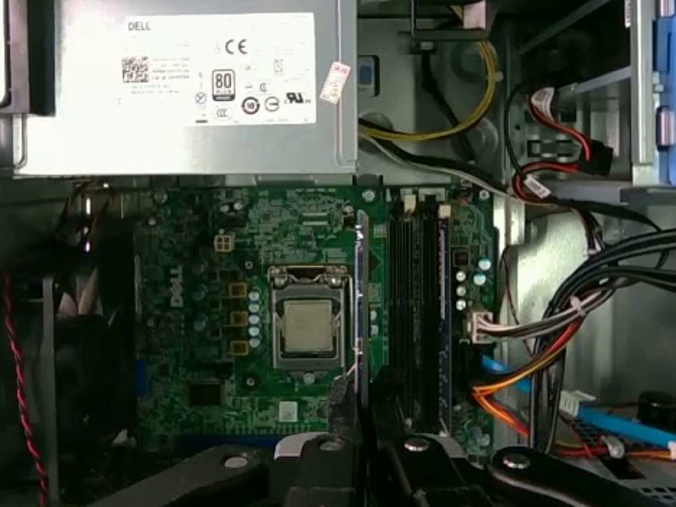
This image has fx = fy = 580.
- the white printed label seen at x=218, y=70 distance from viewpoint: 22 centimeters
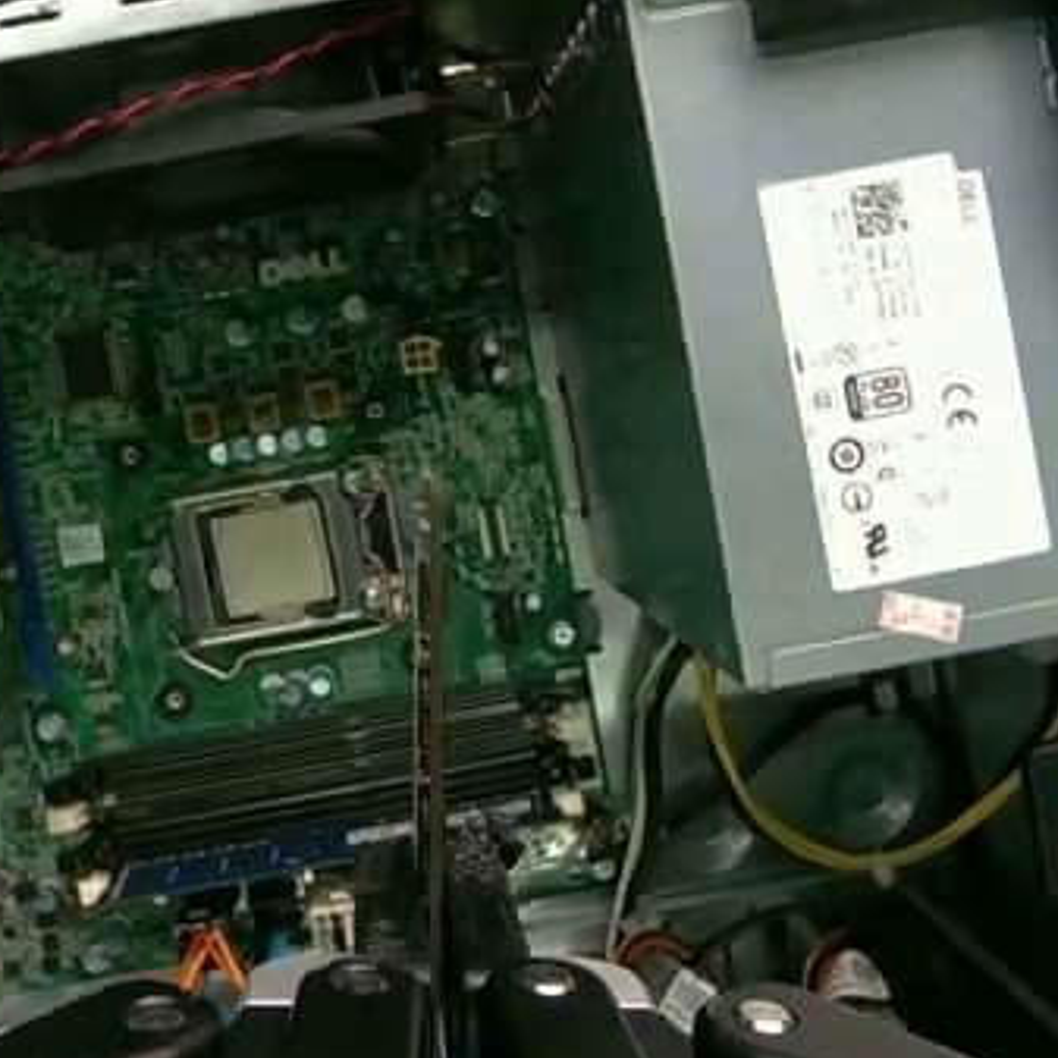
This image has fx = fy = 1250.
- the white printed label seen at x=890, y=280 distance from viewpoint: 23 centimeters
